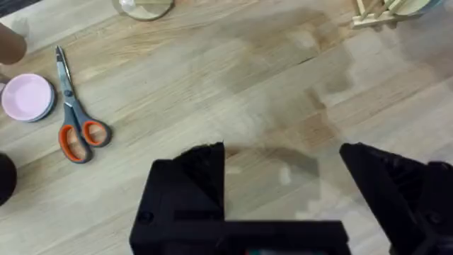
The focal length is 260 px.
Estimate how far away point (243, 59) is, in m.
0.448
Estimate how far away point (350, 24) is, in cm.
45.7
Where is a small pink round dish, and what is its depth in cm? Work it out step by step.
Position in the image: (27, 97)
Edge pixels: (28, 74), (28, 121)
Apparent size = 121 - 74 = 47 px
Actual size ≈ 8.0 cm
Depth = focal length × actual size / apparent size = 260 × 8.0 / 47 = 44.3 cm
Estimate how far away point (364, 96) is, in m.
0.435
